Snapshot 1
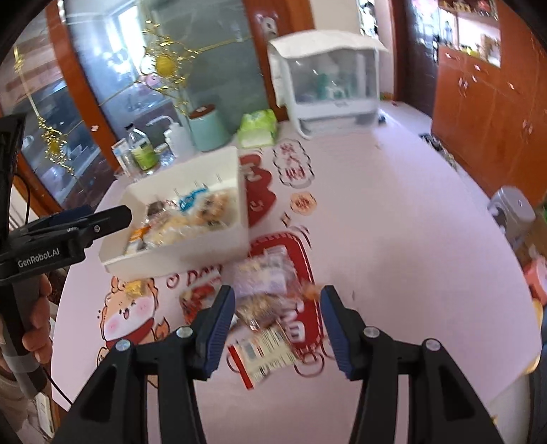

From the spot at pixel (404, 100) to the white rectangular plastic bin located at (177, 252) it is 134.6 inches.
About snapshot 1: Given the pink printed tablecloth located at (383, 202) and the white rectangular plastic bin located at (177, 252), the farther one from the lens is the pink printed tablecloth.
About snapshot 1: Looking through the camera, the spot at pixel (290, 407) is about 7.7 inches away.
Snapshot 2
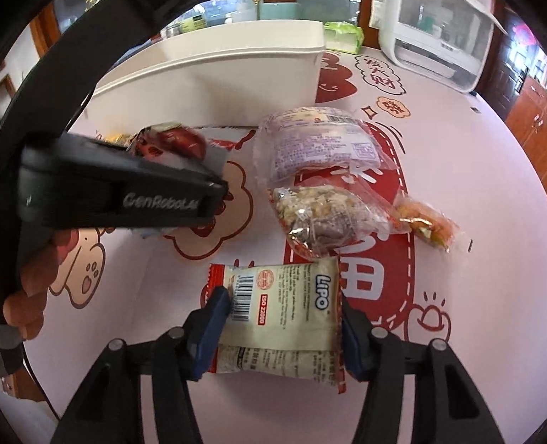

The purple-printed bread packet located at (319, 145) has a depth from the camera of 5.5 inches.
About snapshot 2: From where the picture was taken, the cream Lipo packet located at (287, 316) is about 3.7 inches away.
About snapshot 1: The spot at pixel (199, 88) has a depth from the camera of 23.4 inches.
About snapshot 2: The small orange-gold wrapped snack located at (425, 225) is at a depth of 4.9 inches.
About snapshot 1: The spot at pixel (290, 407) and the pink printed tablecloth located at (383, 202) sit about 14.8 inches from each other.
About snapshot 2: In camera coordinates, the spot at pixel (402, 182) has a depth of 6.4 inches.
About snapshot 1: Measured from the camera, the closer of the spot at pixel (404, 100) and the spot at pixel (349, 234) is the spot at pixel (349, 234).
